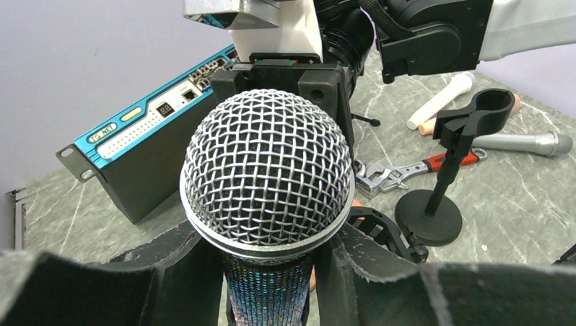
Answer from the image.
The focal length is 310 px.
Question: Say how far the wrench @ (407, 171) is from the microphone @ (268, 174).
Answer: 57.9 cm

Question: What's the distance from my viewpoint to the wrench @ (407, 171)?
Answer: 60.9 cm

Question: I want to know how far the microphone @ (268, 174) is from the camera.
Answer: 8.2 cm

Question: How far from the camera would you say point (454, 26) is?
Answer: 22.1 cm

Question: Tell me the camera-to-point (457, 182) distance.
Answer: 59.4 cm

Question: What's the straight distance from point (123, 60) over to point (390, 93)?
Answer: 62.3 cm

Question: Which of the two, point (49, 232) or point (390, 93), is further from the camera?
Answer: point (390, 93)

